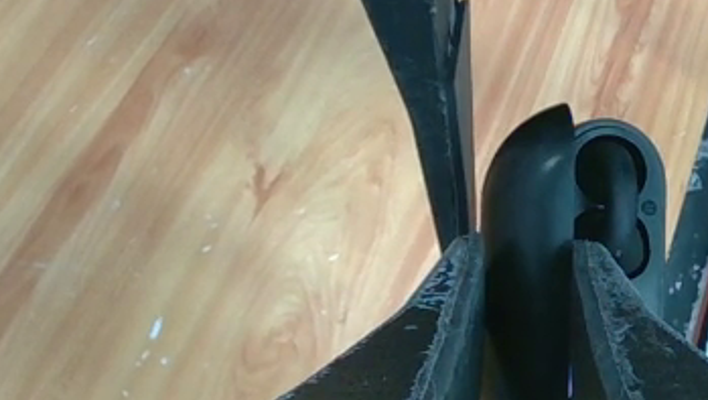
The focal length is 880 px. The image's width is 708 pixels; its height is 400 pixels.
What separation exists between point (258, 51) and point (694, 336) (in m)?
0.269

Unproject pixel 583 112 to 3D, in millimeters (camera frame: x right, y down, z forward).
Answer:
(126, -48, 469)

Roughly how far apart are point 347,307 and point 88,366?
10.5cm

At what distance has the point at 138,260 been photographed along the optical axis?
15.15 inches

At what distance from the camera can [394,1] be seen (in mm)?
164

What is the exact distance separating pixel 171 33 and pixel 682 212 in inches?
11.12

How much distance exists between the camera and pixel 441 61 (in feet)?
0.561

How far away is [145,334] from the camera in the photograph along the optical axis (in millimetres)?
377

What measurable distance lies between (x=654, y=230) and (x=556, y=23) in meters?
0.341

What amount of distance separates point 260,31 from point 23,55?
0.100 meters

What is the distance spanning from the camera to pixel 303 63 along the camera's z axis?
431 mm

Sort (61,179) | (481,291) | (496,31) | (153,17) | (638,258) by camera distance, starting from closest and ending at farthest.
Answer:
(481,291)
(638,258)
(61,179)
(153,17)
(496,31)

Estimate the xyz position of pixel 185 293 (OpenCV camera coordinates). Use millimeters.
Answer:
(-67, 38, 386)

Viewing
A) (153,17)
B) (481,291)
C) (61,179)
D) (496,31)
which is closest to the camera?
(481,291)

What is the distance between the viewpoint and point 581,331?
0.104 m

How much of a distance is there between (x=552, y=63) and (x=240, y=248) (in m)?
0.198

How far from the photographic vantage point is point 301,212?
41.0cm

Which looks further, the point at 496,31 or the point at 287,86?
the point at 496,31

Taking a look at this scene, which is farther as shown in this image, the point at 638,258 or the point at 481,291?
the point at 638,258

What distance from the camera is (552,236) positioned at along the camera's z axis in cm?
14.2

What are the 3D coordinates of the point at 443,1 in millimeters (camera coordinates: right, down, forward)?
(18, -39, 170)

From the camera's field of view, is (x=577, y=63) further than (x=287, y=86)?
Yes

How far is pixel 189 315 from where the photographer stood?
0.383m
